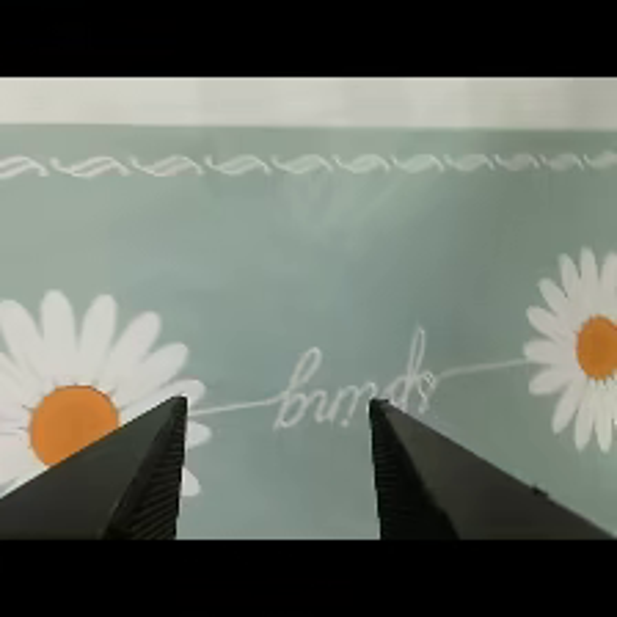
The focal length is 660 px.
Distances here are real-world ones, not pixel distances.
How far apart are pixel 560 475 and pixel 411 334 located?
0.437ft

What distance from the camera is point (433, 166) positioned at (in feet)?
1.18

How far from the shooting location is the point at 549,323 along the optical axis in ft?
1.28

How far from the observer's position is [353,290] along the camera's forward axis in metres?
0.34

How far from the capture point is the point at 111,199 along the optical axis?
0.29 meters

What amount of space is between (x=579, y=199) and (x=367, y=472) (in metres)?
0.21

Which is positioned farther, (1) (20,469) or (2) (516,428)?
(2) (516,428)

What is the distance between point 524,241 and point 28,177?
26.9cm

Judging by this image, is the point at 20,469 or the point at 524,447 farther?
the point at 524,447

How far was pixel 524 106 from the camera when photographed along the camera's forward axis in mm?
386

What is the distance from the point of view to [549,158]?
0.39 meters

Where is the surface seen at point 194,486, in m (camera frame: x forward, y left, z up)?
(0.304, 0.043, -0.077)

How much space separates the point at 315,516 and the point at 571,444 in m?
0.17

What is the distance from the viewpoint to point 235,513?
31.2cm

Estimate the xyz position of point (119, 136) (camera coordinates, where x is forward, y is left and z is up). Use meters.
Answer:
(0.293, 0.074, 0.081)

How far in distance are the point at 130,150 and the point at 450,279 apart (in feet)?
0.59

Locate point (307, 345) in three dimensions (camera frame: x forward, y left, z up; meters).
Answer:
(0.328, -0.010, -0.013)

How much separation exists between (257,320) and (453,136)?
15.4 centimetres

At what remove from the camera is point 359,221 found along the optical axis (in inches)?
13.44

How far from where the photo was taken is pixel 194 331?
306 millimetres
